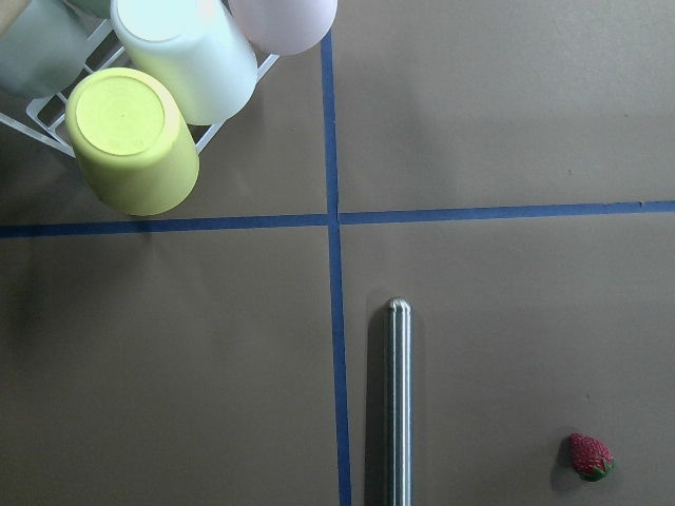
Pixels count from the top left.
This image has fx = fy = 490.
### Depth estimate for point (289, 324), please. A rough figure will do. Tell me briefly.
Point (289, 324) sits 41 centimeters from the camera.

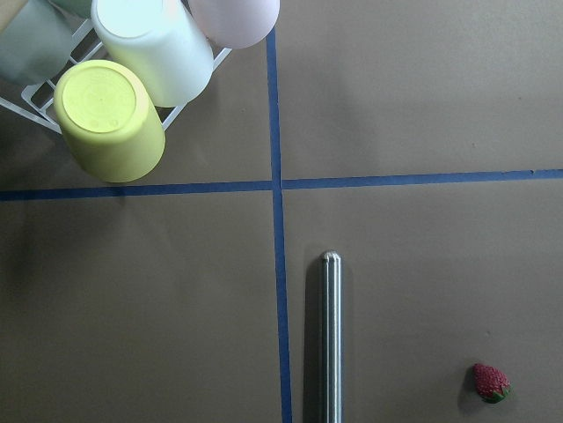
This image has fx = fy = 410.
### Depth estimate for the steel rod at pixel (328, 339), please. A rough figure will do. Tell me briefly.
The steel rod at pixel (328, 339) sits 39 centimeters from the camera.

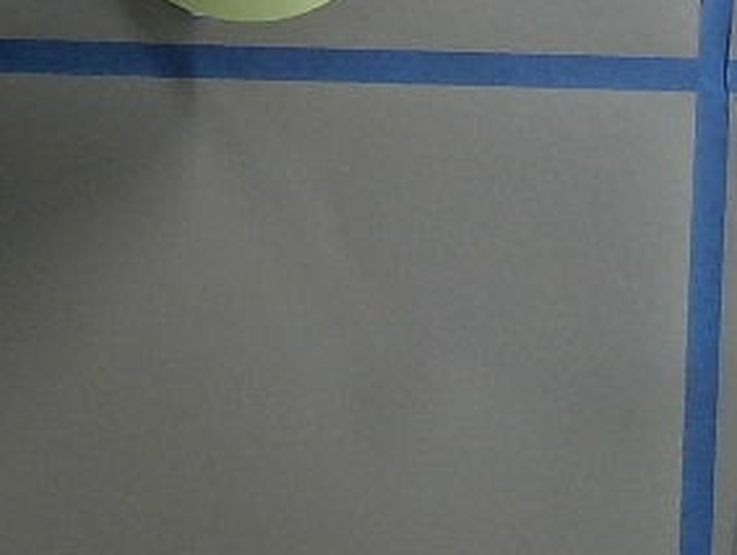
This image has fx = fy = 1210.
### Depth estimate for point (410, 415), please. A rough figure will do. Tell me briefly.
Point (410, 415) sits 36 centimeters from the camera.

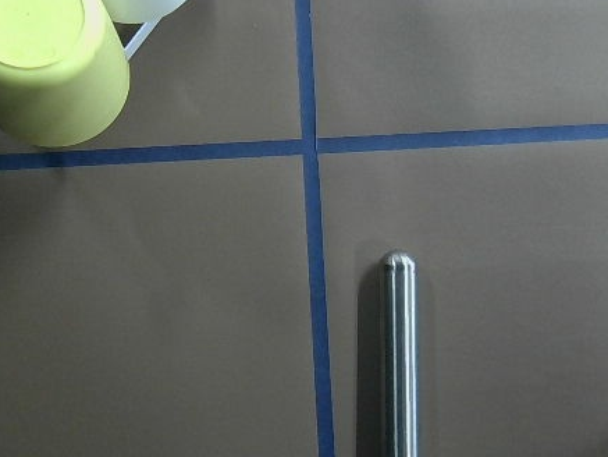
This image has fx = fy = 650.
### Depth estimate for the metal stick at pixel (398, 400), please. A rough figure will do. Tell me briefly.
The metal stick at pixel (398, 400) sits 39 centimeters from the camera.

